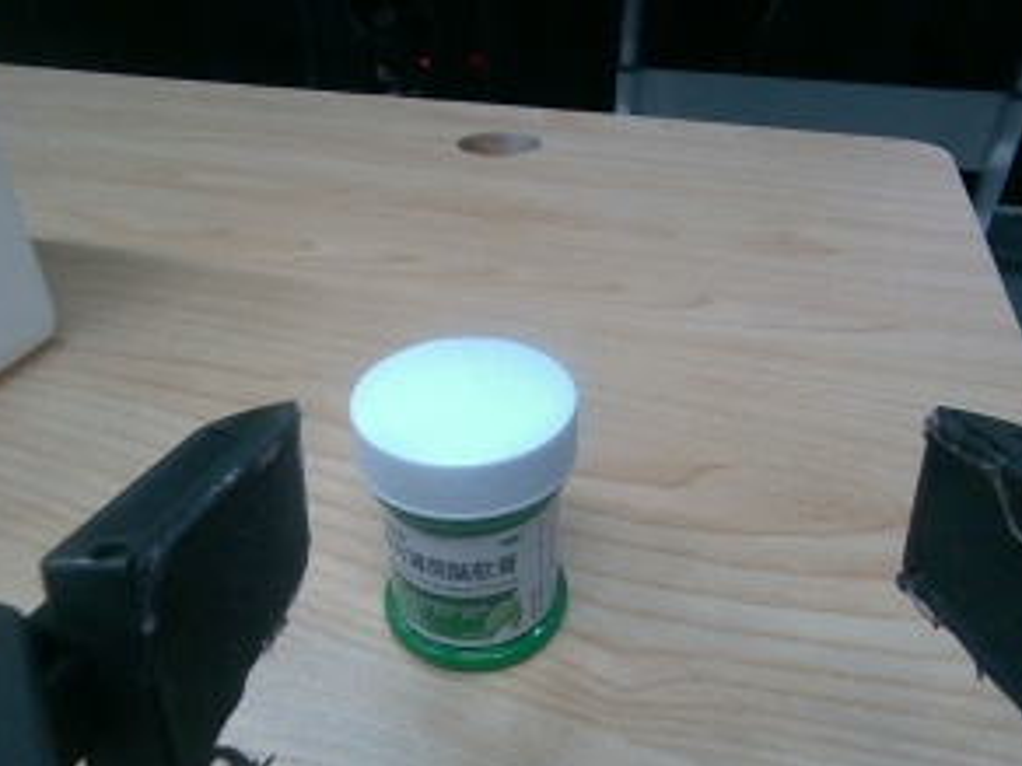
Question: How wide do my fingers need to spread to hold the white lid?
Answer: 3.7 cm.

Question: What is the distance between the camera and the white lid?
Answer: 13.2 cm.

